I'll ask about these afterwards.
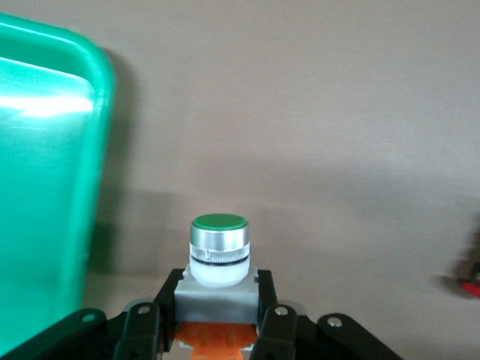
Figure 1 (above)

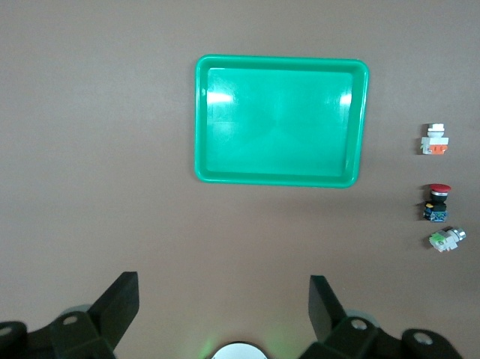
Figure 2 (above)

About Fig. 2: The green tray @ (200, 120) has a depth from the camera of 23.2 inches.
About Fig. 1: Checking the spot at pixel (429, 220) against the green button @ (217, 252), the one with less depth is the green button @ (217, 252).
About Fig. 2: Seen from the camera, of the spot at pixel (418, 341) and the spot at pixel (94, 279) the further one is the spot at pixel (94, 279).
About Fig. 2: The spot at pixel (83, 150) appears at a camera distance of 24.4 inches.
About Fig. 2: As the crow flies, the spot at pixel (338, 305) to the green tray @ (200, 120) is 20.4 inches.
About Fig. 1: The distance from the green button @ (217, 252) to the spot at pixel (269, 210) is 3.7 inches.
